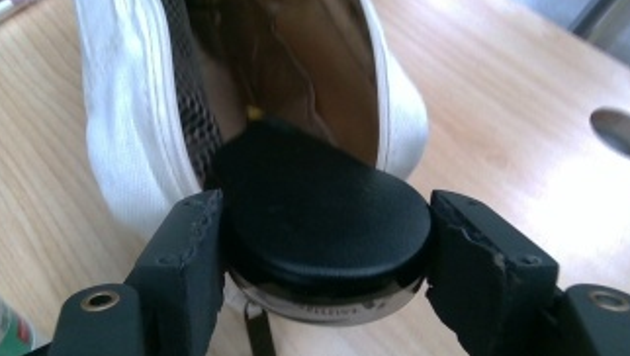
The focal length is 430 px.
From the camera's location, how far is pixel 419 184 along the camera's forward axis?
24.1cm

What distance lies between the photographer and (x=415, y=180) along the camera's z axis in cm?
24.2

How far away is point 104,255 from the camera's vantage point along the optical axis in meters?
0.181

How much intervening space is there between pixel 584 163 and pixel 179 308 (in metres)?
0.286

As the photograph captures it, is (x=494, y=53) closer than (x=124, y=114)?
No

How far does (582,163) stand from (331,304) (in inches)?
10.18

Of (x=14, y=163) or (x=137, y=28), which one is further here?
(x=14, y=163)

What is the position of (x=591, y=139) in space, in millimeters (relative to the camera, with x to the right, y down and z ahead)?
(184, -25, 294)

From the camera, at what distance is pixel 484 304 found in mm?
77

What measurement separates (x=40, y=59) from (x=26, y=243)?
126 millimetres

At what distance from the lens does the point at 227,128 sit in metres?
0.239

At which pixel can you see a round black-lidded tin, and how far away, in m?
[321,223], 0.090 m

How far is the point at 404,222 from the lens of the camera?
92 millimetres

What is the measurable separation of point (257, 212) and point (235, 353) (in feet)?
0.327

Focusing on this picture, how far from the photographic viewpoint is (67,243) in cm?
18.1

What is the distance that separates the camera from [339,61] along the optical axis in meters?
0.161

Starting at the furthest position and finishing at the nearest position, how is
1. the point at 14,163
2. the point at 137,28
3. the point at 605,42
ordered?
the point at 605,42 → the point at 14,163 → the point at 137,28

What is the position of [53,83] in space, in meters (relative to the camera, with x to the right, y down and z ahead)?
(-0.149, -0.054, 0.236)
